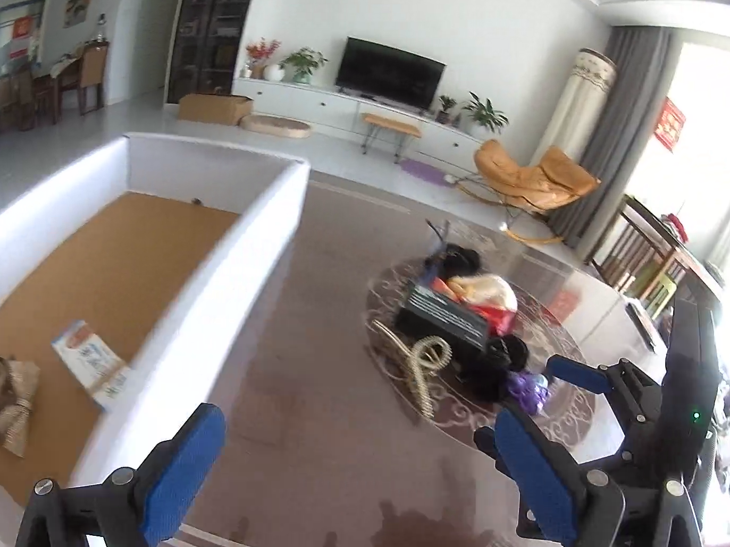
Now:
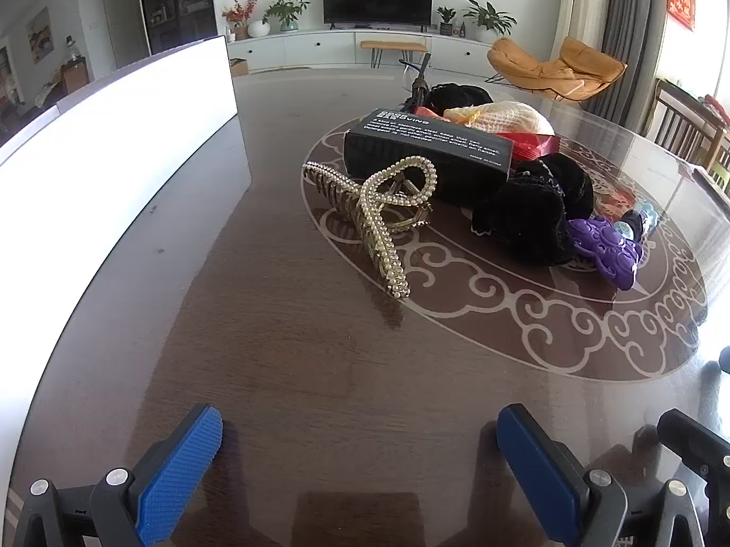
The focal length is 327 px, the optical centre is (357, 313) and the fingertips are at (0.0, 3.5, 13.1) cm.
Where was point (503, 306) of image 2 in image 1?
[467, 422]
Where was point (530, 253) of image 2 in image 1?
[485, 395]
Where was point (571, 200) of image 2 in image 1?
[514, 364]
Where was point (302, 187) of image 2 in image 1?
[365, 330]
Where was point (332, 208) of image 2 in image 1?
[386, 351]
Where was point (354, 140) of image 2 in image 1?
[406, 312]
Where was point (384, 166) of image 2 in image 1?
[420, 336]
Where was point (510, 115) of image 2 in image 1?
[491, 292]
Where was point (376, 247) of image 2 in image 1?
[417, 390]
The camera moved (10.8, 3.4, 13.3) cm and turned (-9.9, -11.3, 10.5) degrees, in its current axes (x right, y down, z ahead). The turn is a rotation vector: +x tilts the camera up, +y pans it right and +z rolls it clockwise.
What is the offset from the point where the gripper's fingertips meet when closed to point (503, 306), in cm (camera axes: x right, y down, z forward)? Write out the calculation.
Match in image 1: (467, 422)
Lens distortion: too large to triangulate
Depth: about 14.4 cm
Right of the camera: about 6.9 cm
Down from the camera: about -0.3 cm
From the fingertips = (right, down, depth) - fingertips = (6.9, -0.3, 14.4) - (0.0, 3.5, 13.1) = (6.9, -3.8, 1.3) cm
Would closing now pinch that exact spot? no
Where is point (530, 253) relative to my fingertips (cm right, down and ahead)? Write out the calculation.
Match in image 1: (485, 395)
Lens distortion: too large to triangulate
Depth: about 15.2 cm
Right of the camera: about 9.1 cm
Down from the camera: about -3.1 cm
From the fingertips = (right, down, depth) - fingertips = (9.1, -3.1, 15.2) - (0.0, 3.5, 13.1) = (9.1, -6.6, 2.1) cm
Would closing now pinch that exact spot? no
